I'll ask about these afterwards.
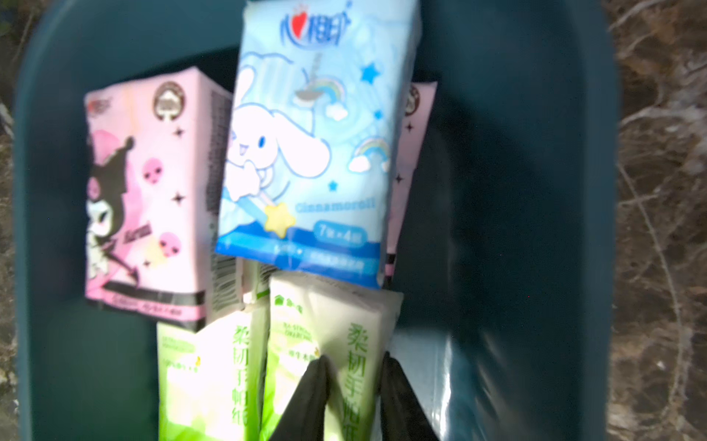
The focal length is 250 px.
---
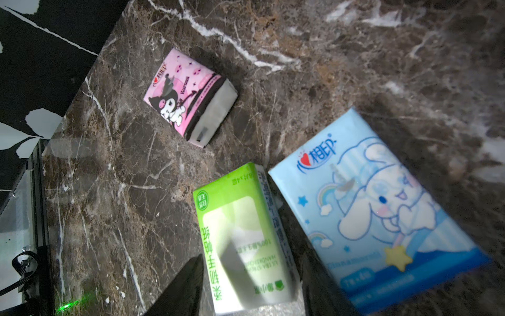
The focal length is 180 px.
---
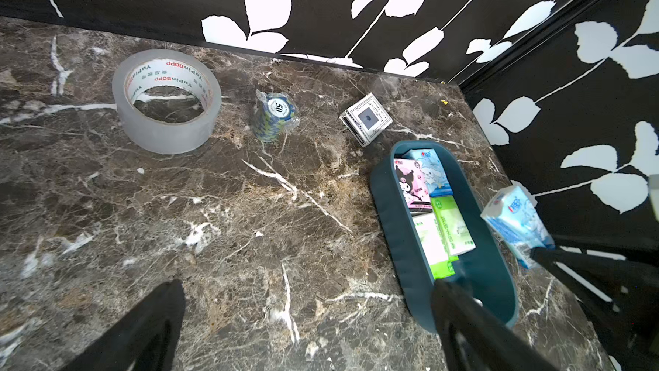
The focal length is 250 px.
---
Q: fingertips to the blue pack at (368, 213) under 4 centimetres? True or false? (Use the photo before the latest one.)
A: false
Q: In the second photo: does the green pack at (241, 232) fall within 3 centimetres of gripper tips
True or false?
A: true
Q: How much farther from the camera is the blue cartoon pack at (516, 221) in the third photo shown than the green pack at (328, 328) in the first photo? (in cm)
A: 18.7
